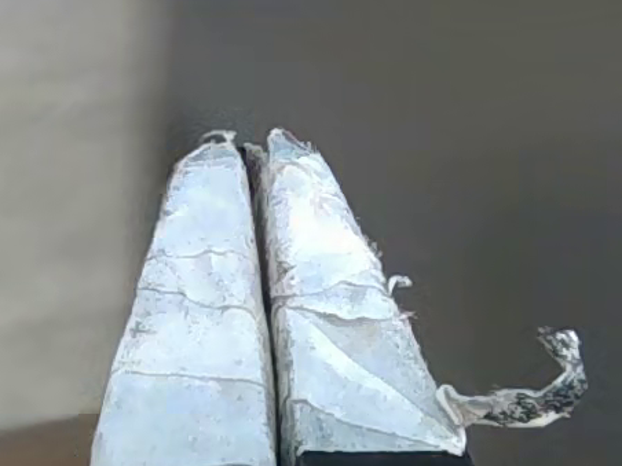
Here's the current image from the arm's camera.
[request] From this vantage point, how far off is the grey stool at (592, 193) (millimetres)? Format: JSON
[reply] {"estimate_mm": 401}
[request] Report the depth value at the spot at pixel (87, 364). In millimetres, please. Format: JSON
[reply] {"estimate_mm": 984}
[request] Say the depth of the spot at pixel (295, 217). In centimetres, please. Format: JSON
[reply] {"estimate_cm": 11.2}
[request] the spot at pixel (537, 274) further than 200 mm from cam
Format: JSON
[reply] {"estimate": true}
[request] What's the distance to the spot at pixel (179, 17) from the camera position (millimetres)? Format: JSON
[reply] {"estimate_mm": 483}
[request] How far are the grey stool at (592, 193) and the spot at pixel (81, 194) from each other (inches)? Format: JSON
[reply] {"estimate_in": 34.5}
